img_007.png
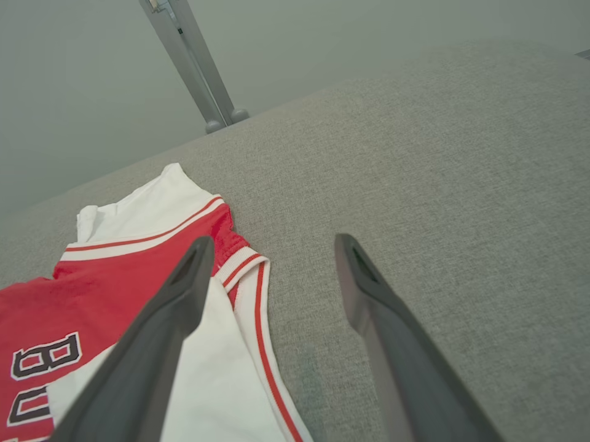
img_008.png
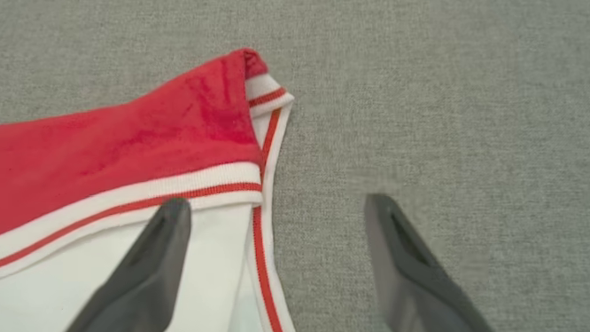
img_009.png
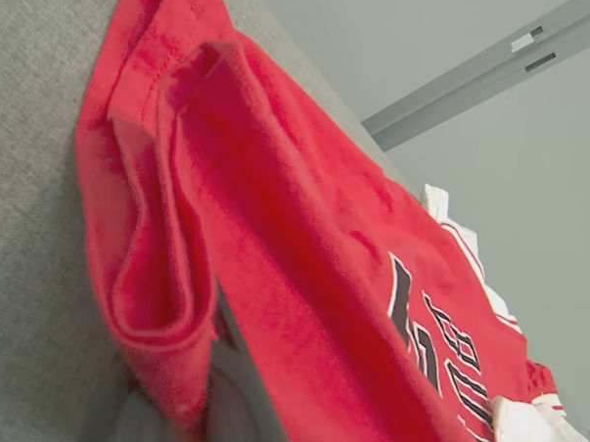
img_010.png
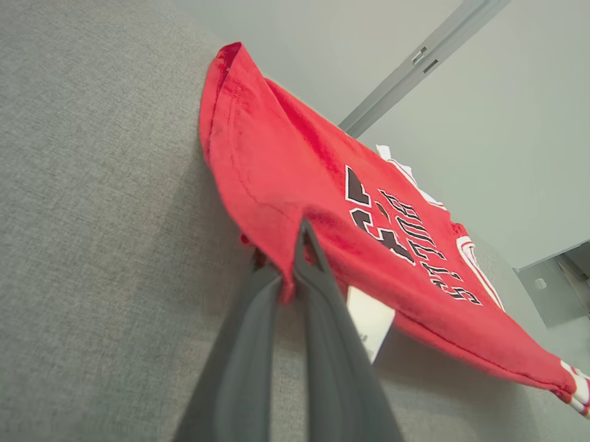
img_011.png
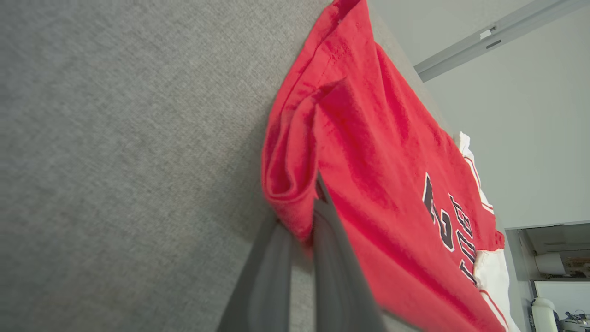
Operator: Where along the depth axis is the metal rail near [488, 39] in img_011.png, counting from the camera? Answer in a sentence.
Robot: The depth of the metal rail near [488, 39] in img_011.png is 0.565 meters.
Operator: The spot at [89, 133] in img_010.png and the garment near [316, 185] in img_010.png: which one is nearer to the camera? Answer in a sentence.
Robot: Of the spot at [89, 133] in img_010.png and the garment near [316, 185] in img_010.png, nearest the camera position is the spot at [89, 133] in img_010.png.
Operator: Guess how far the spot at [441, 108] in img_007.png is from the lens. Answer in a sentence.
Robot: The distance from the camera to the spot at [441, 108] in img_007.png is 0.284 meters.
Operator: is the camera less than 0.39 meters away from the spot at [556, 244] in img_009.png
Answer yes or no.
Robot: No.
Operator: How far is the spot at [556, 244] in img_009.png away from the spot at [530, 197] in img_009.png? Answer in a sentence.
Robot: From the spot at [556, 244] in img_009.png to the spot at [530, 197] in img_009.png it is 0.119 meters.
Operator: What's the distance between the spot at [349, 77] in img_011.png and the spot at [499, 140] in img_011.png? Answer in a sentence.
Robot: A straight line from the spot at [349, 77] in img_011.png to the spot at [499, 140] in img_011.png would be 0.899 meters long.
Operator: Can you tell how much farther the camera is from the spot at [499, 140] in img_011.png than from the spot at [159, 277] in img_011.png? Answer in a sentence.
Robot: Along the depth axis, the spot at [499, 140] in img_011.png lies beyond the spot at [159, 277] in img_011.png by 0.682 meters.
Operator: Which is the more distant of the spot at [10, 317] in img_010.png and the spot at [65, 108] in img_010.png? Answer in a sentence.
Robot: Comparing the spot at [10, 317] in img_010.png with the spot at [65, 108] in img_010.png, the object at greater depth is the spot at [65, 108] in img_010.png.
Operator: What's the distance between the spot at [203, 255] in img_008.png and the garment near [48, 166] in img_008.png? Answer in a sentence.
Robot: The spot at [203, 255] in img_008.png and the garment near [48, 166] in img_008.png are 0.079 meters apart.
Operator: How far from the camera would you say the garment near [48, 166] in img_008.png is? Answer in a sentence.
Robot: From the lens, the garment near [48, 166] in img_008.png is about 0.177 meters away.
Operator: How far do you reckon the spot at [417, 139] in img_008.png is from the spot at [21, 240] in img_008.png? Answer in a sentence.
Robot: Between the spot at [417, 139] in img_008.png and the spot at [21, 240] in img_008.png, the distance is 0.169 meters.
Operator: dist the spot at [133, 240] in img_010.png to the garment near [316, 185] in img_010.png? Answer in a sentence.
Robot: The distance of the spot at [133, 240] in img_010.png from the garment near [316, 185] in img_010.png is about 0.131 meters.
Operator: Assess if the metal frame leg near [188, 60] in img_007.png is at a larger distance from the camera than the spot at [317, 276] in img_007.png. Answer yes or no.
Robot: Yes.
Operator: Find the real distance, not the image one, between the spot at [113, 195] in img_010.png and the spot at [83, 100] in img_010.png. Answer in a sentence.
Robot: The segment joining the spot at [113, 195] in img_010.png and the spot at [83, 100] in img_010.png has a length of 0.069 meters.
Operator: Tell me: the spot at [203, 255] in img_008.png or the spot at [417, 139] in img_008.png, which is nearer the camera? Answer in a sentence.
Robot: Comparing how far the spot at [203, 255] in img_008.png and the spot at [417, 139] in img_008.png are from the camera, the nearer is the spot at [203, 255] in img_008.png.
